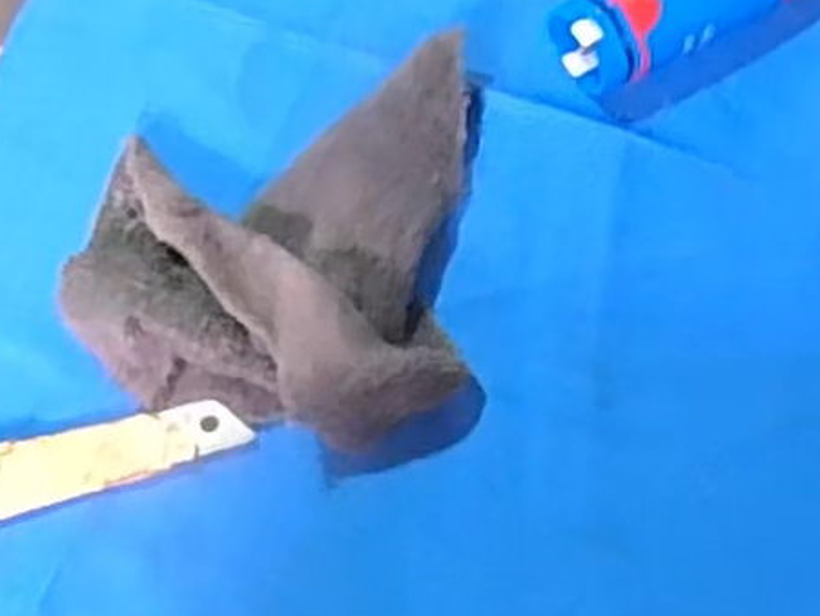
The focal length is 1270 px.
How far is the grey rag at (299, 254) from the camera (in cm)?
39.2
